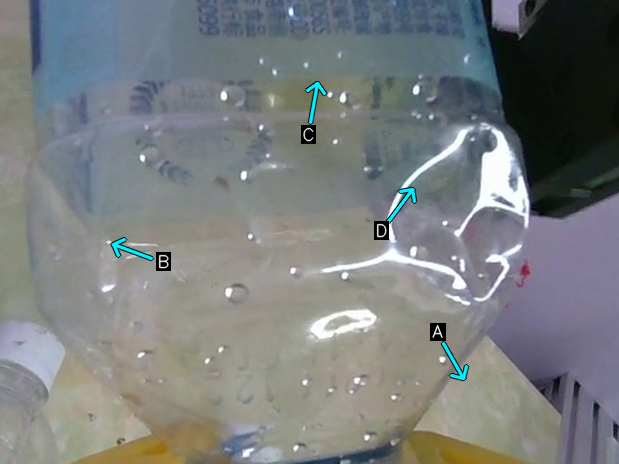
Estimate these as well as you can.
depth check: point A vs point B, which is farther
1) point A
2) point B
1) point A
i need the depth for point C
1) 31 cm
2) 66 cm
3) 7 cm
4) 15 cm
3) 7 cm
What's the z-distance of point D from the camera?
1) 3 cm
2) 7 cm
2) 7 cm
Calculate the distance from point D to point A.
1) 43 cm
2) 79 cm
1) 43 cm
